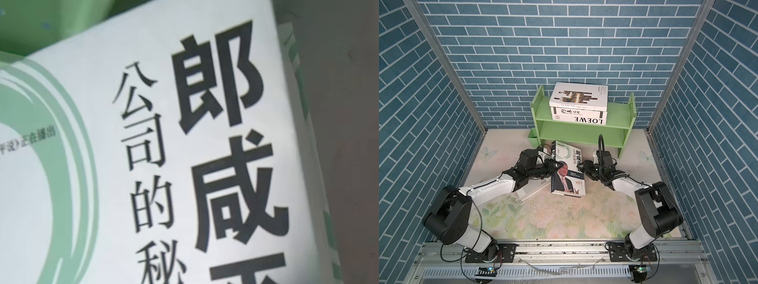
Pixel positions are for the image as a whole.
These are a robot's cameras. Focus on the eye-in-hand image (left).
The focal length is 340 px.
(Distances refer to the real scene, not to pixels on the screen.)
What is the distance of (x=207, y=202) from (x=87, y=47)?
0.234ft

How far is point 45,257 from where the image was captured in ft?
0.46

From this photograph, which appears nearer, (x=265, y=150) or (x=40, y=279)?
(x=265, y=150)

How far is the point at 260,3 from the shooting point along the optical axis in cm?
11.0

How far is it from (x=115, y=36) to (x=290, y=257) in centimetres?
9.5

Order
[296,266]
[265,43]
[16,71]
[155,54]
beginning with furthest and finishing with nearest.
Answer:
[16,71], [155,54], [265,43], [296,266]

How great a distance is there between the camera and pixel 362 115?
0.589 feet

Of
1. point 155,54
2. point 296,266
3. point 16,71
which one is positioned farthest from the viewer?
point 16,71

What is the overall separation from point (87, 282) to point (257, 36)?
9.5 centimetres

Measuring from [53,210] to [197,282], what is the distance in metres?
0.07

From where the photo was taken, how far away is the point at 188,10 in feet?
0.41

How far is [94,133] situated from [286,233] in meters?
0.08

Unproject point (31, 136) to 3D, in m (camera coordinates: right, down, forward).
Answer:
(-0.055, 0.000, 0.152)

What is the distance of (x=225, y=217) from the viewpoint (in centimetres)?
10.1

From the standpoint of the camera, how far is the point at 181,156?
0.12 metres

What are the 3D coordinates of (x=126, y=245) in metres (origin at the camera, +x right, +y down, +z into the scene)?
(-0.020, 0.033, 0.120)

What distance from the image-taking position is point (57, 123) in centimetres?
14.6

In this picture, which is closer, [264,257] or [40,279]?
[264,257]

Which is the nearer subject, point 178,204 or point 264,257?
point 264,257

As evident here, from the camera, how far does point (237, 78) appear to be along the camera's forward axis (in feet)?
0.36

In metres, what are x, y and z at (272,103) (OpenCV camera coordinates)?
(0.025, -0.011, 0.101)

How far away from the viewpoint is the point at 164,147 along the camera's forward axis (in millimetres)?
120

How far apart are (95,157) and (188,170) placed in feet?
0.12
